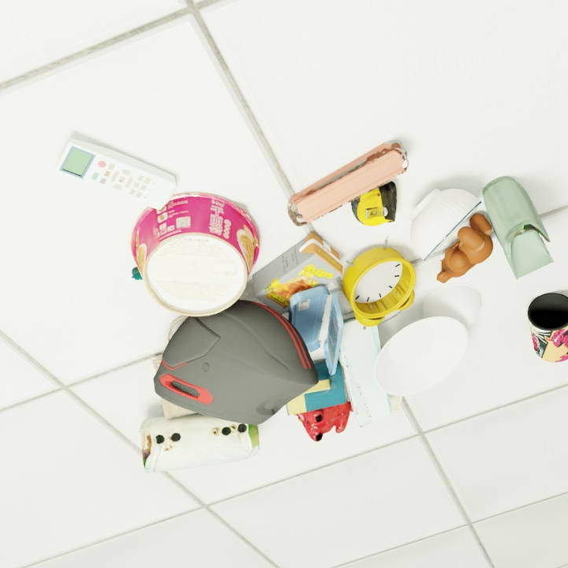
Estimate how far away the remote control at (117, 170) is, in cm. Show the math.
Edge pixels: (63, 150), (172, 195)
True span across the line of sight ~ 15.1 cm
Apparent span = sqrt((172 - 63)**2 + (195 - 150)**2) = 118 px
Focal length ~ 720 px
Depth = focal length * true span / apparent span = 720 * 15.1 / 118 = 92.1 cm
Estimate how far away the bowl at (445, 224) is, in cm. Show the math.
Edge pixels: (469, 192), (420, 258)
True span across the line of sight ~ 11.9 cm
Apparent span = sqrt((469 - 420)**2 + (258 - 192)**2) = 82 px
Depth = focal length * true span / apparent span = 720 * 11.9 / 82 = 104.5 cm
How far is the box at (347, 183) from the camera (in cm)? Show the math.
Edge pixels: (290, 217), (406, 151)
True span across the line of sight ~ 18.3 cm
Apparent span = sqrt((406 - 290)**2 + (217 - 151)**2) = 133 px
Depth = focal length * true span / apparent span = 720 * 18.3 / 133 = 99.1 cm
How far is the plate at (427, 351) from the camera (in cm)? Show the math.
Edge pixels: (381, 388), (461, 322)
True span across the line of sight ~ 17.4 cm
Apparent span = sqrt((461 - 381)**2 + (388 - 322)**2) = 104 px
Depth = focal length * true span / apparent span = 720 * 17.4 / 104 = 120.5 cm
